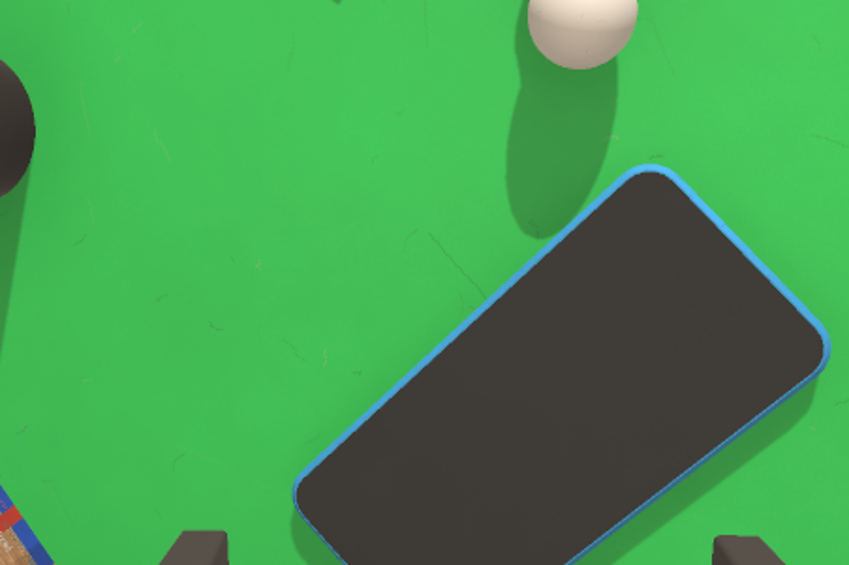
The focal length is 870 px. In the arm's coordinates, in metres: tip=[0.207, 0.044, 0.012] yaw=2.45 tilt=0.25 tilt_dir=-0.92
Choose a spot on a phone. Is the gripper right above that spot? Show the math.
Phone: at (560, 410)
Going straight down, the gripper lands at: (522, 439)
Gap right in the picture ≈ 0.011 m
Gap up in the picture ≈ 0.009 m
Picture right, in the arm's axes = (cos(yaw), sin(yaw)) = (cos(2.45), sin(2.45)) = (-0.770, 0.638)
Picture up, in the arm's axes = (-sin(yaw), cos(yaw)) = (-0.638, -0.770)
Move = gap right × picture right + gap up × picture up = 0.011 × (-0.770, 0.638) + 0.009 × (-0.638, -0.770) = (-0.014, 0.000) m
Goal = tip + move = (0.207, 0.044) + (-0.014, 0.000) = (0.193, 0.044) m
Distance to move = √((-0.014)² + 0.000²) = 0.014 m
Lined up (within 0.02 m)? 0.014 < 0.02, so yes
